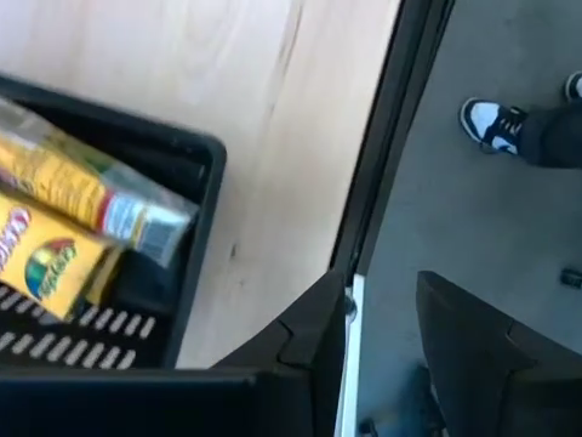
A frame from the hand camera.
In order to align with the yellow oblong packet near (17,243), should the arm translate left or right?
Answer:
From what I can see, left.
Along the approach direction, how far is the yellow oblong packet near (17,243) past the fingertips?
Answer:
Around 2.0 inches to go.
